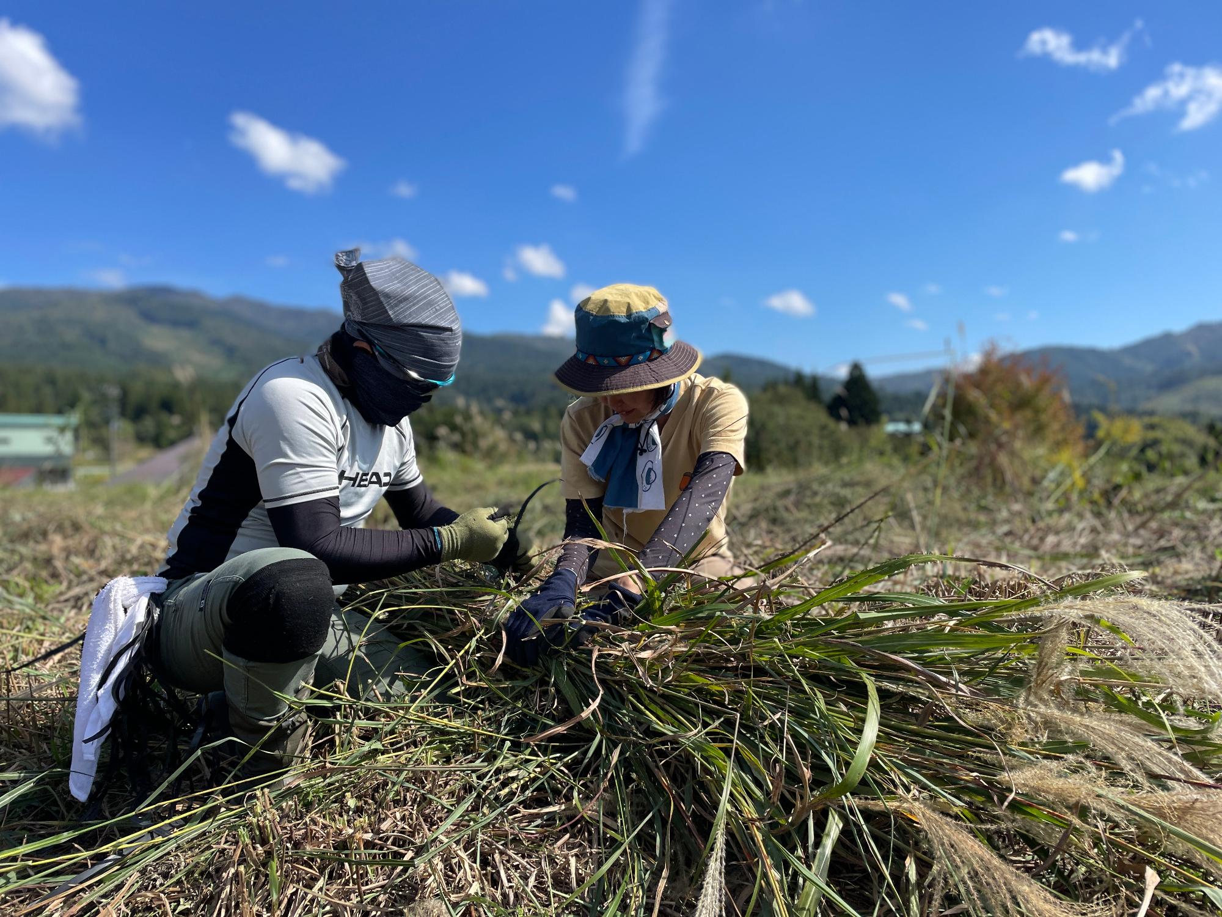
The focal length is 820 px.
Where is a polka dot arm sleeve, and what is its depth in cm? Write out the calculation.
Location: (690, 511)
Opposite edges: (650, 568), (728, 453)
Span in pixels = √((728 - 650)² + (568 - 453)²) = 139 px
Real span ≈ 30.4 cm
Distance = focal length × real span / span in pixels = 820 × 30.4 / 139 = 179.3 cm
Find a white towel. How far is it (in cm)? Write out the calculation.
Location: (95, 659)
Opposite edges: (73, 793), (129, 576)
Span in pixels = √((129 - 73)² + (793 - 576)²) = 224 px
Real span ≈ 40.0 cm
Distance = focal length × real span / span in pixels = 820 × 40.0 / 224 = 146.4 cm
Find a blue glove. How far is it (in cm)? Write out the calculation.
Location: (539, 611)
Opposite edges: (513, 660), (573, 572)
Span in pixels = √((573 - 513)² + (660 - 572)²) = 107 px
Real span ≈ 20.6 cm
Distance = focal length × real span / span in pixels = 820 × 20.6 / 107 = 157.9 cm
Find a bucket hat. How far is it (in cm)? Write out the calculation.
Location: (624, 343)
Opposite edges: (556, 370), (689, 343)
Span in pixels = √((689 - 556)² + (370 - 343)²) = 136 px
Real span ≈ 30.3 cm
Distance = focal length × real span / span in pixels = 820 × 30.3 / 136 = 182.7 cm
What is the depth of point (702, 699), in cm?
146.9
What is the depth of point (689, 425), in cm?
203.5
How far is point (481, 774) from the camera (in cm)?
143.9
